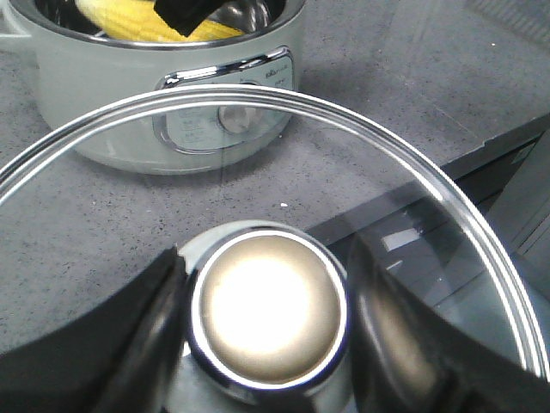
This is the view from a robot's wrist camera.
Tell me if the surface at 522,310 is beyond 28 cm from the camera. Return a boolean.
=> false
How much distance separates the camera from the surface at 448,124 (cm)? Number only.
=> 47.2
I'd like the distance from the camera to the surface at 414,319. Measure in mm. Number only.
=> 84
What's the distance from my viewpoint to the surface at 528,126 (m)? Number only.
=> 0.494
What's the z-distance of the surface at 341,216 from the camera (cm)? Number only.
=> 37.1
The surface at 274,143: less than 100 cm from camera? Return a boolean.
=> true
